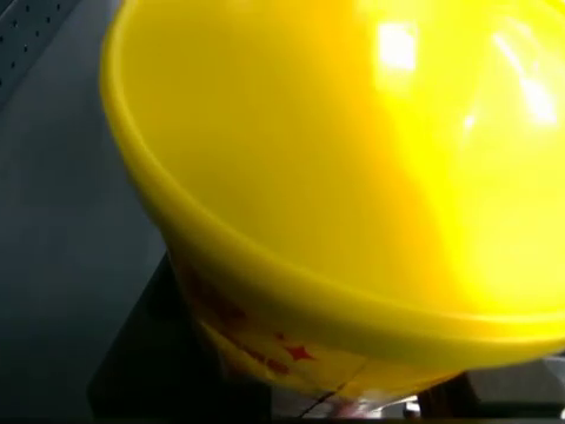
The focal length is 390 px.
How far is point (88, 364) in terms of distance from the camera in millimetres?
221

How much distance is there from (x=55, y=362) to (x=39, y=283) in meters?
0.054

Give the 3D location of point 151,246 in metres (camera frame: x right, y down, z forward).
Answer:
(-0.092, 0.025, 0.267)

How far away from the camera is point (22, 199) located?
28.0 cm

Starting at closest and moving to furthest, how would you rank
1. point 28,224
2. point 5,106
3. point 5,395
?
point 5,395 → point 28,224 → point 5,106

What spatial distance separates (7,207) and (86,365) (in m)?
0.137

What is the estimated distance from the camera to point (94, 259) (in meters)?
0.257

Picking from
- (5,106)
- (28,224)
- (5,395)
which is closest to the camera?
(5,395)

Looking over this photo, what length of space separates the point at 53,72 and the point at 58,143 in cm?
10.1

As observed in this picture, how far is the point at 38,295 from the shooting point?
239 millimetres

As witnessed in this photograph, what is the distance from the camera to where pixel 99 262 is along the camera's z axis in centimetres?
25.6

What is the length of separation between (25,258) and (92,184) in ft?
0.235

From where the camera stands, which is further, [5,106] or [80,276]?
[5,106]

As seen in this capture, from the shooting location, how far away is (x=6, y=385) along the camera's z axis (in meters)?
0.211

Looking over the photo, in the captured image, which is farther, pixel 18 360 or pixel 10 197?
pixel 10 197

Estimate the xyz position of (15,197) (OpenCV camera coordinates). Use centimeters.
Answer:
(-19.9, -1.1, 28.0)

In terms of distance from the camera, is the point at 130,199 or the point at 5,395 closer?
the point at 5,395

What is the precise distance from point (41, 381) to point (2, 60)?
27.3 cm

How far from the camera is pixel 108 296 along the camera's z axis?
0.244 metres

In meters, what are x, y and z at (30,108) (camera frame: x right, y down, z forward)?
(-0.225, -0.091, 0.337)

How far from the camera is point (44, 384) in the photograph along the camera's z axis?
21.3 cm

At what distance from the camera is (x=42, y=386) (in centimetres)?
21.2

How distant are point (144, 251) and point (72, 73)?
8.77 inches
